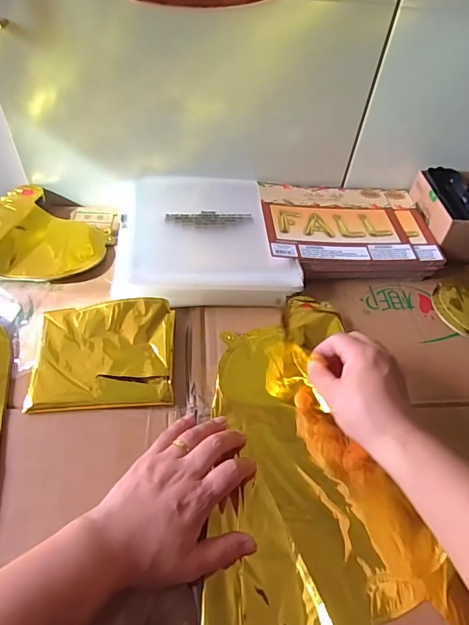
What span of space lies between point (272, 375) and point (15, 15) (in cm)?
47.8

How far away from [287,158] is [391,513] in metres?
0.480

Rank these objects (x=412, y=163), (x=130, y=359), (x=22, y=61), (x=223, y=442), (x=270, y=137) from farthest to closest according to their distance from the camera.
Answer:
(x=412, y=163) > (x=270, y=137) > (x=22, y=61) > (x=130, y=359) > (x=223, y=442)

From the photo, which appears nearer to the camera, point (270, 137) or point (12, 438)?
point (12, 438)

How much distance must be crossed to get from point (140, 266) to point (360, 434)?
1.000 ft

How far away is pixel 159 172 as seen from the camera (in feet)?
1.990

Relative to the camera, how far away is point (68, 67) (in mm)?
498

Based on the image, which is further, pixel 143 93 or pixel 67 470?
pixel 143 93

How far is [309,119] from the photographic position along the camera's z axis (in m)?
0.585

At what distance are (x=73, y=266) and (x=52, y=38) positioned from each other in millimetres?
258

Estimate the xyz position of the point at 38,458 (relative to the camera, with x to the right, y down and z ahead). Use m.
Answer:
(-0.177, 0.131, 0.380)

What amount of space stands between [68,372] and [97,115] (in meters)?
0.329

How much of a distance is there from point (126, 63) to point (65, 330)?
31.8cm

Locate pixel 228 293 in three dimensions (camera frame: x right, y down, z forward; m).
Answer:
(-0.008, -0.024, 0.511)

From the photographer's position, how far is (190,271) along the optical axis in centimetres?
50.9

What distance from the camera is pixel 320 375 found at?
0.397 meters

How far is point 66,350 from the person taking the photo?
447 mm

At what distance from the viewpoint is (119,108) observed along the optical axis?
1.747 ft

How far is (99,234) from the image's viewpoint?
0.575m

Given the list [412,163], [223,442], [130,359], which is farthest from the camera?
[412,163]

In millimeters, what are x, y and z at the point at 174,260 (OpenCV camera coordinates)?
(-73, -63, 517)

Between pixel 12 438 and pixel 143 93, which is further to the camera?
pixel 143 93

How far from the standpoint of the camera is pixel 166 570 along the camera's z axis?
0.307m
